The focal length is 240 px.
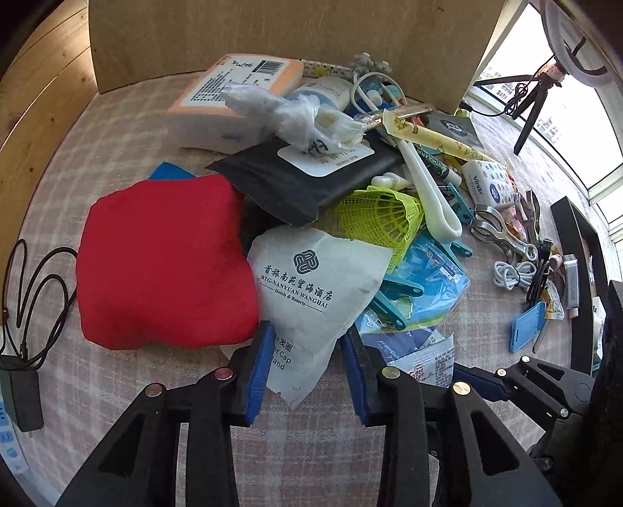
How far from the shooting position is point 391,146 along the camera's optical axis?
0.170m

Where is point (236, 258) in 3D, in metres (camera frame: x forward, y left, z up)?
(0.113, 0.034, 0.003)

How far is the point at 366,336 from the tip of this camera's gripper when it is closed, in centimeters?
3.5

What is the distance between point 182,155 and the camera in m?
0.164

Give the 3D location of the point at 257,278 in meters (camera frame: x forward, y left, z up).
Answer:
(0.117, 0.025, -0.007)

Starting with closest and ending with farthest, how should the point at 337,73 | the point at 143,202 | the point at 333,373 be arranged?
the point at 143,202 → the point at 333,373 → the point at 337,73

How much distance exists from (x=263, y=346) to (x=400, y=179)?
134mm

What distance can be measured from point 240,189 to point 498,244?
0.224 metres

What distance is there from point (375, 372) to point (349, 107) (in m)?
0.207

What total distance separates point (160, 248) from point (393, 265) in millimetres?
129

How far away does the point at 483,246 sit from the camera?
0.597 feet

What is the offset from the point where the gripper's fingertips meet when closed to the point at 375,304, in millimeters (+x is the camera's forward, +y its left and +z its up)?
(1, -39, 12)

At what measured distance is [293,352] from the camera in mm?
114

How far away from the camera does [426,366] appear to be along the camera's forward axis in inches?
4.91

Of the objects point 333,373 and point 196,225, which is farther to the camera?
point 333,373

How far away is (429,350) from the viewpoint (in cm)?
12.8

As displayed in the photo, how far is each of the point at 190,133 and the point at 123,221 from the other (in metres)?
0.088

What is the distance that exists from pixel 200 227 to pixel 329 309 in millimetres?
72

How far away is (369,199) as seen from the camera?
138mm

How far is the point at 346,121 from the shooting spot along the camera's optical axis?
4.69 inches

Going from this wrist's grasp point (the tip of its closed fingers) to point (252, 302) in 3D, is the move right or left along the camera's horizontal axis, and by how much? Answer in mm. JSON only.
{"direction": "left", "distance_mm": 26}

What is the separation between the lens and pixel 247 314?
0.358 feet

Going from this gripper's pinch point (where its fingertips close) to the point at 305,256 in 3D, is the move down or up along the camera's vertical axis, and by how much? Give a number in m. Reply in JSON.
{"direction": "up", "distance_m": 0.039}

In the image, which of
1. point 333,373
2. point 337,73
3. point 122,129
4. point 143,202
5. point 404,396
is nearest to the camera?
point 404,396

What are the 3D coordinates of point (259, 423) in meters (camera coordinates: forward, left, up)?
(0.119, 0.028, -0.095)

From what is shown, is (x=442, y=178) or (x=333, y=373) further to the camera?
(x=442, y=178)

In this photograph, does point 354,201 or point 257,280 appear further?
point 354,201
